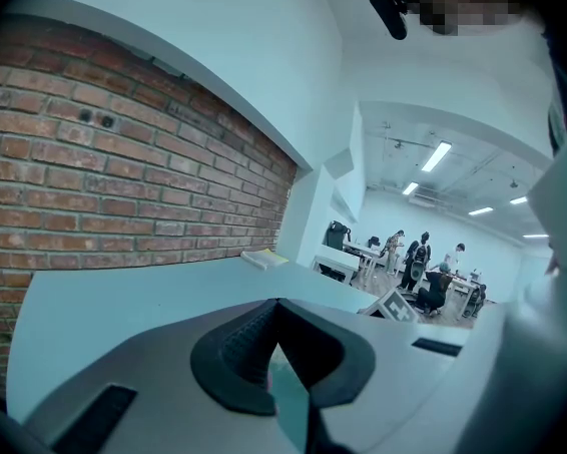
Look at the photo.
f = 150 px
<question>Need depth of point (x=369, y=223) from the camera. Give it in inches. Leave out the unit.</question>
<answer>204.1</answer>
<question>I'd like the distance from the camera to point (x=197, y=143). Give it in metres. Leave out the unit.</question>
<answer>0.469</answer>
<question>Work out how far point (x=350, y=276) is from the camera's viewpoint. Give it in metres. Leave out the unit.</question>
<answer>1.310</answer>
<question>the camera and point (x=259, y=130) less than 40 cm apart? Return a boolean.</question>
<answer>false</answer>
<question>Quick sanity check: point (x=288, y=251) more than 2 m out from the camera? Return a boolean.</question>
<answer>false</answer>
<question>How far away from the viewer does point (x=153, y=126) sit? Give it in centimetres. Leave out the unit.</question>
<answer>32.2</answer>
